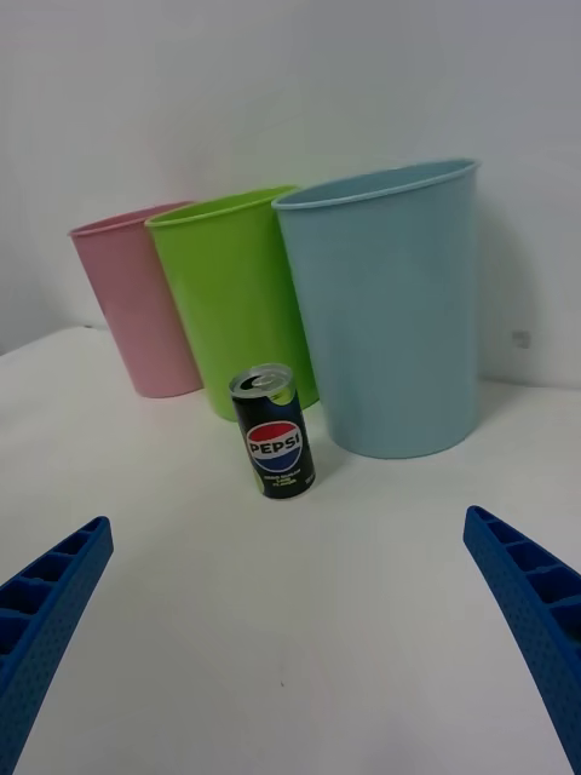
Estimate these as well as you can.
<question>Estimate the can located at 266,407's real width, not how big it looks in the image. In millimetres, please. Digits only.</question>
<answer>49</answer>
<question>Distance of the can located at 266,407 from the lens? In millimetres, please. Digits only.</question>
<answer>361</answer>
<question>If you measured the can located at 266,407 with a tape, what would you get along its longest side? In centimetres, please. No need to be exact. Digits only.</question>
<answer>11</answer>
